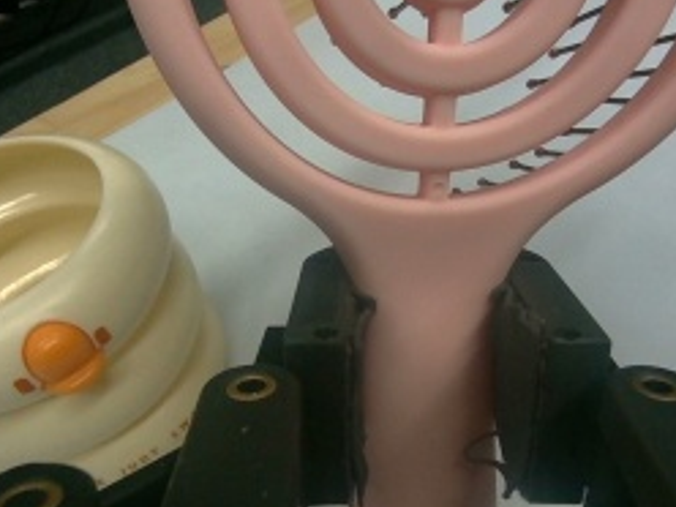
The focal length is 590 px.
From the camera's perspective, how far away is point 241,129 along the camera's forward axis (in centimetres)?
7.7

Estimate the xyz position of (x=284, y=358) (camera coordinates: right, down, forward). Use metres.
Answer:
(-0.007, 0.014, 0.078)

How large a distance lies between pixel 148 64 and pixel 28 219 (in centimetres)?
28.0

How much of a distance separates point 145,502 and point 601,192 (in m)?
0.277

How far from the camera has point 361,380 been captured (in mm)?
89

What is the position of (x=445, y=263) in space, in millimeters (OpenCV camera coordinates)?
(16, 1, 85)

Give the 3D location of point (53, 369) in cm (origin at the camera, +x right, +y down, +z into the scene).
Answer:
(-7.4, 3.0, 15.5)

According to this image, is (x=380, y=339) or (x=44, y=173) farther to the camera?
(x=44, y=173)

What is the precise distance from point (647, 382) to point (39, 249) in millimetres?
214

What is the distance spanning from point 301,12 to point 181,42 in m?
0.413

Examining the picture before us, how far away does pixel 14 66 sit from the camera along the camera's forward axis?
1.745m

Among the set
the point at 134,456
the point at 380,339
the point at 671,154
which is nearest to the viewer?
the point at 380,339

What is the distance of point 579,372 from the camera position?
73 mm

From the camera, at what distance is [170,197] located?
0.324 metres

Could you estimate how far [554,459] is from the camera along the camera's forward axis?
0.077 m

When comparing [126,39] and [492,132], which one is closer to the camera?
[492,132]

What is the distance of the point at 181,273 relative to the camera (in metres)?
0.205

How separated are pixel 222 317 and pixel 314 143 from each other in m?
0.125

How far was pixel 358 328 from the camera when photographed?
8.5cm

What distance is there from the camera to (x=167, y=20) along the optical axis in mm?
71

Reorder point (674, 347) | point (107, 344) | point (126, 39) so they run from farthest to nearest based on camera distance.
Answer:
1. point (126, 39)
2. point (674, 347)
3. point (107, 344)

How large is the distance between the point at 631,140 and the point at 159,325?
15.3cm

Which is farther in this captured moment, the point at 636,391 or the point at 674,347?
the point at 674,347
